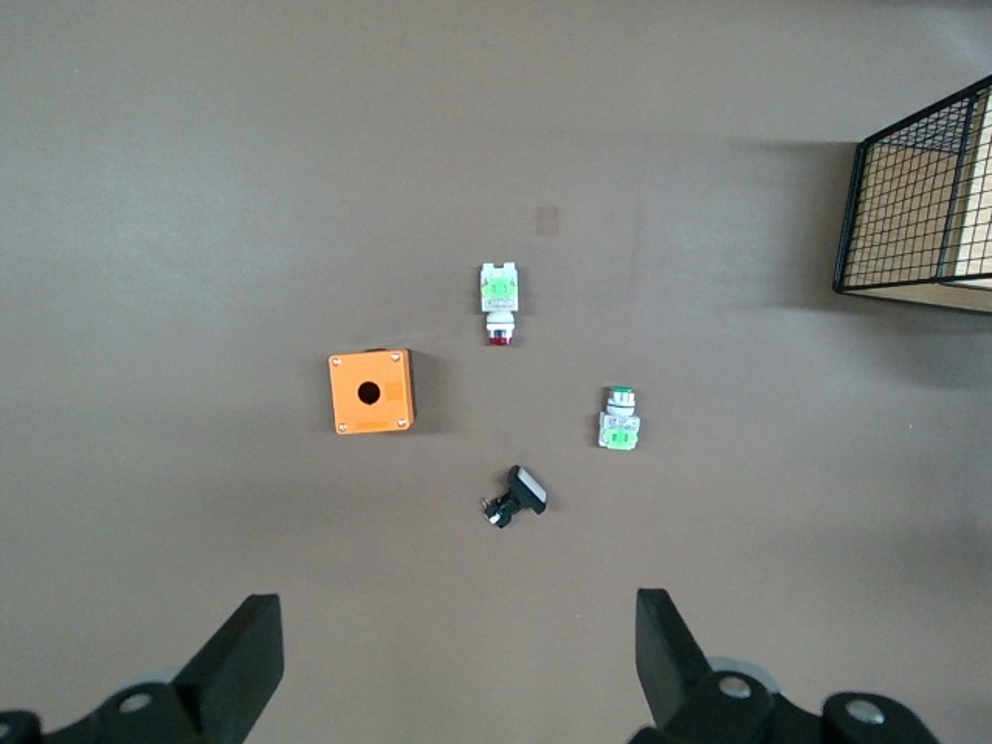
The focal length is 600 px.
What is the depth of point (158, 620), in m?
0.67
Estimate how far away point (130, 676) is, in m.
0.67
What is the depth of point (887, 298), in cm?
63.7
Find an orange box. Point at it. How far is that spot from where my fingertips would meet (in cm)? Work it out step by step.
Where the fingertips would meet: pixel (463, 605), depth ~ 16.4 cm
Orange box: pixel (369, 380), depth ~ 57.9 cm
Ahead = object depth - fingertip depth = 57.9 - 16.4 = 41.5 cm
Right of the fingertips ~ -11.6 cm
Down from the fingertips ~ -6.0 cm
Distance = sqrt(ahead**2 + right**2 + down**2) = sqrt(41.5**2 + (-11.6)**2 + (-6.0)**2) = 43.5 cm
